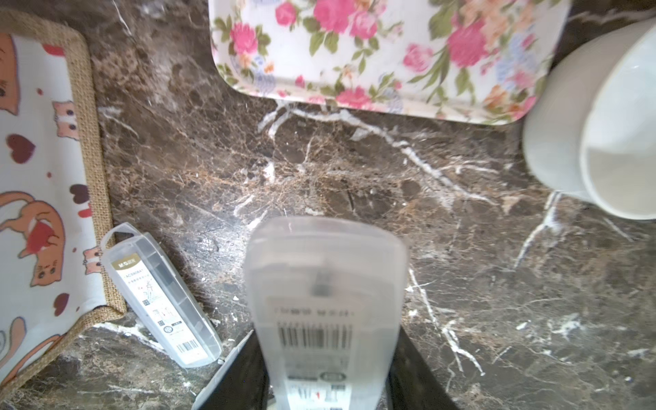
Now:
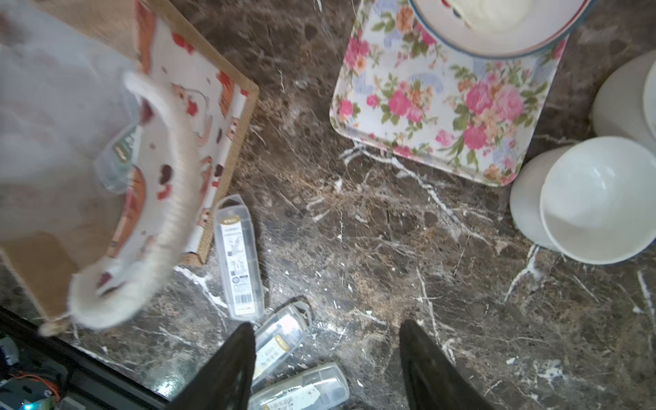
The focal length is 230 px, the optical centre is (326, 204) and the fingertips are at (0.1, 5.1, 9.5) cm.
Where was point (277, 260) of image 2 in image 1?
[218, 287]
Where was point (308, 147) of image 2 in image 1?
[205, 124]
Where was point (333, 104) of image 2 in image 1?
[216, 38]
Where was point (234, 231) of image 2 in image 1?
[139, 275]
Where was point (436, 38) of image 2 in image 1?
out of view
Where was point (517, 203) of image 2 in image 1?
[534, 139]
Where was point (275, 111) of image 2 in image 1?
[130, 75]
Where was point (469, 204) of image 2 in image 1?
[464, 156]
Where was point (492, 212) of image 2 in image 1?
[496, 160]
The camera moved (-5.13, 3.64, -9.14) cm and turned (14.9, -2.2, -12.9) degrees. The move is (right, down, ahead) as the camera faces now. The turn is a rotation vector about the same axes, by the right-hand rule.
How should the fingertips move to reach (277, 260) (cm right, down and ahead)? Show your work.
Match in image 1: (218, 287)
Lens distortion: small
With the camera's turn undone = (218, 287) rotated by (-14.9, 2.2, 12.9) degrees = (191, 330)
Disparity in x = 191 − 277 = -86 px
Pixels from centre = 191 − 326 = -135 px
Depth = (focal length × move right − pixels from centre × move ahead) / disparity = (230 × (-5.13) − (-135) × (-9.14)) / (-86) = (-1179.9 − 1233.9) / (-86) = -2413.8 / (-86) = 28.1 cm
Right of the camera ≈ -6.0 cm
Down from the camera ≈ 6.4 cm
Offset = (right, down, depth) − fingertips = (-6.0, 6.4, 28.1) − (0.1, 5.1, 9.5) = (-6.1, 1.3, 18.6) cm
Is that point where the fingertips would close? no
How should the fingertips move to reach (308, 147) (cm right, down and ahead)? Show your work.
Match in image 1: (205, 124)
Lens distortion: small
With the camera's turn undone = (205, 124) rotated by (-14.9, 2.2, 12.9) degrees = (236, 166)
Disparity in x = 236 − 308 = -72 px
Pixels from centre = 236 − 326 = -90 px
Depth = (focal length × move right − pixels from centre × move ahead) / disparity = (230 × (-5.13) − (-90) × (-9.14)) / (-72) = (-1179.9 − 822.6) / (-72) = -2002.5 / (-72) = 27.8 cm
Right of the camera ≈ -2.2 cm
Down from the camera ≈ -6.4 cm
Offset = (right, down, depth) − fingertips = (-2.2, -6.4, 27.8) − (0.1, 5.1, 9.5) = (-2.3, -11.5, 18.3) cm
Is that point where the fingertips would close? no
